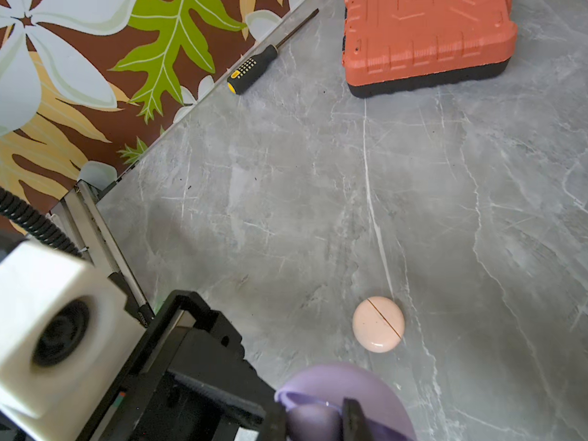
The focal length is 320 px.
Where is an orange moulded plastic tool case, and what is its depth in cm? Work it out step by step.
Position in the image: (431, 31)
Edges: (344, 23), (514, 23)
Apparent span = 514 - 344 = 170 px
Physical span ≈ 19.1 cm
Depth = focal length · physical span / apparent span = 320 · 19.1 / 170 = 36.0 cm
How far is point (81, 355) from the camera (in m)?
0.096
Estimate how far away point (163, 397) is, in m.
0.133
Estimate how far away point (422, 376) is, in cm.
30.0
